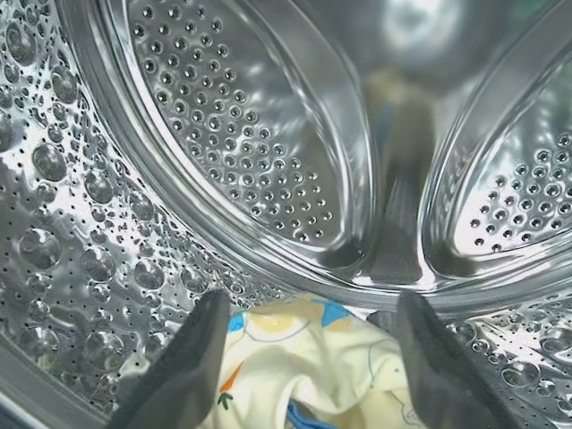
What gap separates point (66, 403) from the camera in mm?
163

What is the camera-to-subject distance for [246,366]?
20.6 cm

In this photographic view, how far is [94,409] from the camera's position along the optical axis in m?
0.171

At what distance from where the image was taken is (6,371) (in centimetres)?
15.2

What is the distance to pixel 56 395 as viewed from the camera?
0.535ft

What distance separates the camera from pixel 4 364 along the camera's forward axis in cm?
15.2

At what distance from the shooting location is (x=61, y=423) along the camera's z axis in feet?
0.512

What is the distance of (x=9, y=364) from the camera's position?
0.153 meters
